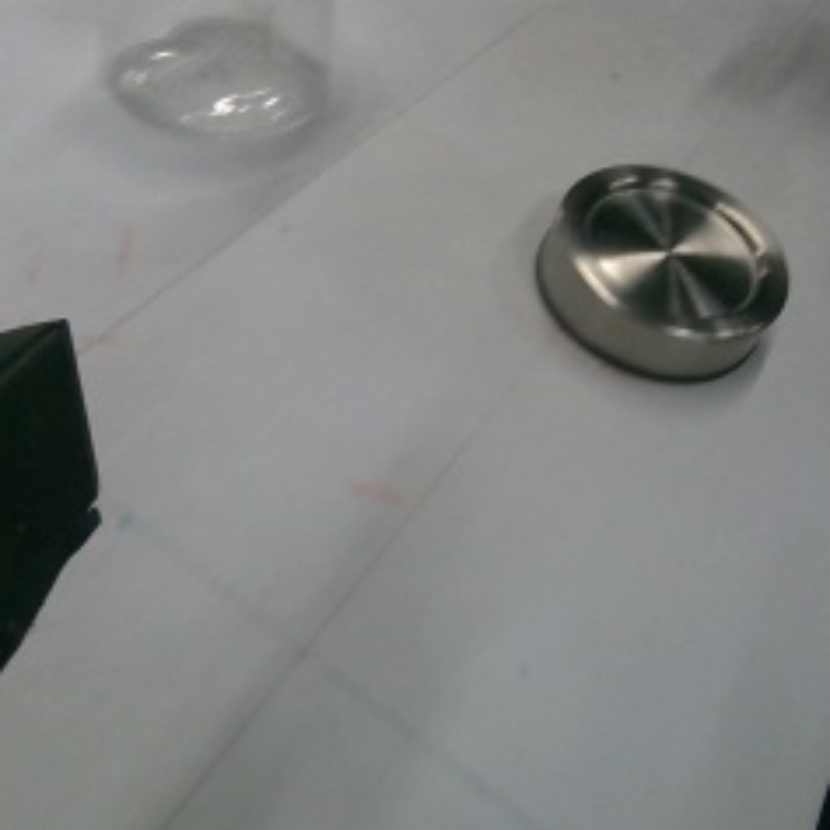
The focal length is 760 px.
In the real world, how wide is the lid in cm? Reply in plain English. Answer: The lid: about 6.7 cm.
